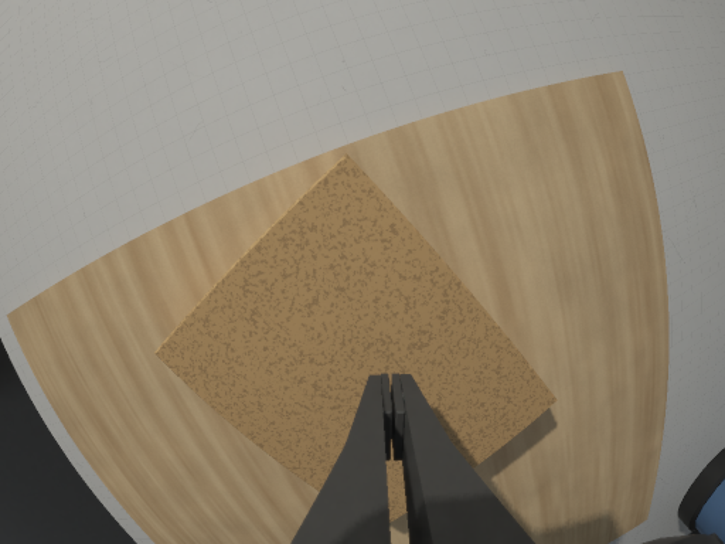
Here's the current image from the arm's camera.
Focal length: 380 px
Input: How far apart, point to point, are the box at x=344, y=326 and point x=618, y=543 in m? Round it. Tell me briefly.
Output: 0.31 metres or so.
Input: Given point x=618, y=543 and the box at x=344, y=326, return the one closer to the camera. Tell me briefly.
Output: The box at x=344, y=326, I think.
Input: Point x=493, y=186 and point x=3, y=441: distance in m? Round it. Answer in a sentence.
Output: It comes to 2.38 metres.
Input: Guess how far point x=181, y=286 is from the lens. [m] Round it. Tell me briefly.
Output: 0.14 metres, roughly.
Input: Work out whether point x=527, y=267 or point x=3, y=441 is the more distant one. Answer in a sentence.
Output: The farther one is point x=3, y=441.
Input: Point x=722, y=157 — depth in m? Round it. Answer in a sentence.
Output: It's 0.14 metres away.
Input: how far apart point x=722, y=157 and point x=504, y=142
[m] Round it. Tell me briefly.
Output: Close to 0.15 metres.
